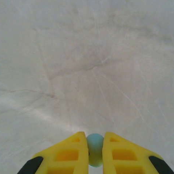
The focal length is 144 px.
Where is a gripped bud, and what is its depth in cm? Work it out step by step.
Pixel: (95, 145)
Edge pixels: (95, 133), (95, 166)
Apparent size = 166 − 133 = 33 px
Real size ≈ 1.9 cm
Depth = focal length × real size / apparent size = 144 × 1.9 / 33 = 8.3 cm
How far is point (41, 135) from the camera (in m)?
0.140
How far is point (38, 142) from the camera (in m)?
0.142
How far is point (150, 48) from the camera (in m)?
0.119
